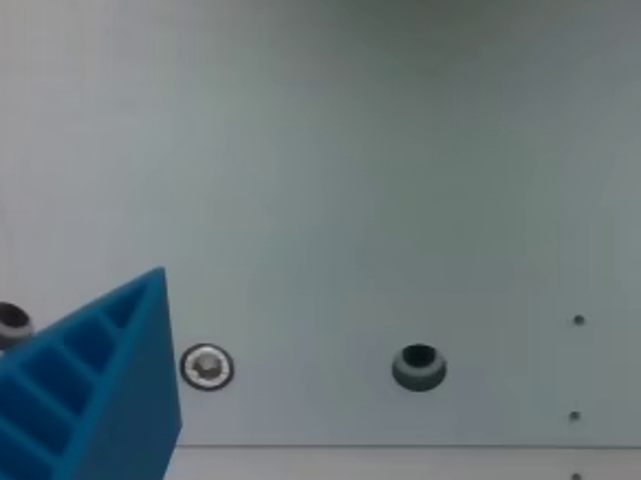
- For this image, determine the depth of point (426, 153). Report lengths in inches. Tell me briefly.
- From where the picture was taken, point (426, 153) is about 16.3in away.
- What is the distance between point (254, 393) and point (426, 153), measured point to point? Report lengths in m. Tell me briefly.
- The segment joining point (254, 393) and point (426, 153) has a length of 0.104m.
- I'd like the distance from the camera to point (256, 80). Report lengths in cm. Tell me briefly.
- Point (256, 80) has a depth from the camera of 40.7cm.
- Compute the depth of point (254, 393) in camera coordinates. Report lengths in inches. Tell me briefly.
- Looking through the camera, point (254, 393) is about 17.8in away.
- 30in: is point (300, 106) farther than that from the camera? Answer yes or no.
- No.
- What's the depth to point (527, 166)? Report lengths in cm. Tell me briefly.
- Point (527, 166) appears at a camera distance of 41.3cm.
